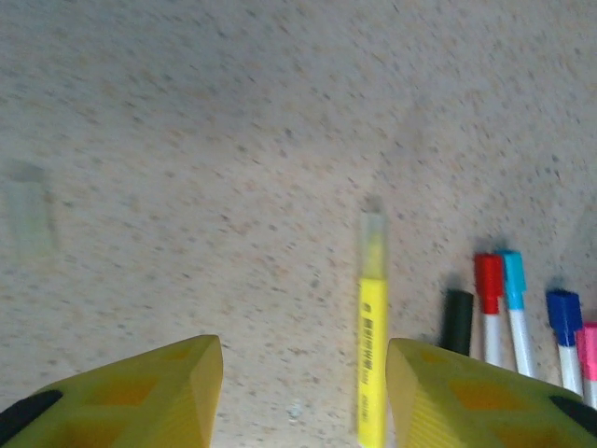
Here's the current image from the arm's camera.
**Question:** how much further forward from the jaw tips to the pink cap at (588,335)
**Answer:** 0.10 m

**Question:** From where this photo was taken, how far away is the red cap at (488,263)?
**Answer:** 0.21 m

**Question:** Along the tool's pointing axis, how far past the tip is the blue cap at (564,316)?
**Answer:** 0.10 m

**Question:** Estimate the left/right move needed to align the gripper with the blue cap at (564,316).
**Answer:** right 0.16 m

